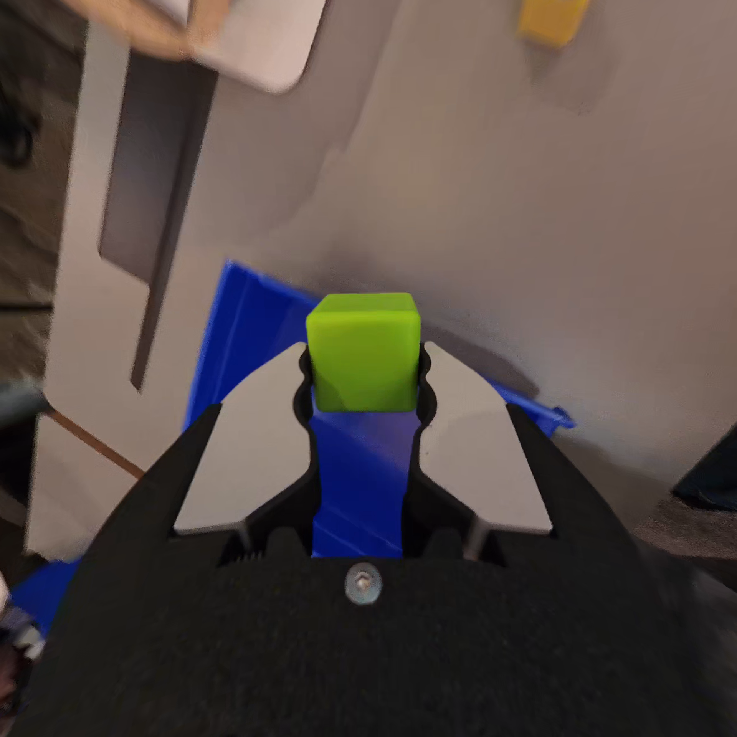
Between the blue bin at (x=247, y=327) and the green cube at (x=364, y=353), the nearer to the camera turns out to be the green cube.
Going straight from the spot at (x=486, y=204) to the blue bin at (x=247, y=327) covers 248 mm.
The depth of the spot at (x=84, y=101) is 369 mm.
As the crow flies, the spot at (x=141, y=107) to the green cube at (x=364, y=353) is 453 mm.
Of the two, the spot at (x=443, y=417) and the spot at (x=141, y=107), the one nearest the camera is the spot at (x=443, y=417).
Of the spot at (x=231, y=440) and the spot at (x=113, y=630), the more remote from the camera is the spot at (x=231, y=440).
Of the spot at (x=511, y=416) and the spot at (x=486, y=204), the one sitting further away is the spot at (x=486, y=204).
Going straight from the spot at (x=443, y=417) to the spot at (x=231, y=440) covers 57 mm.
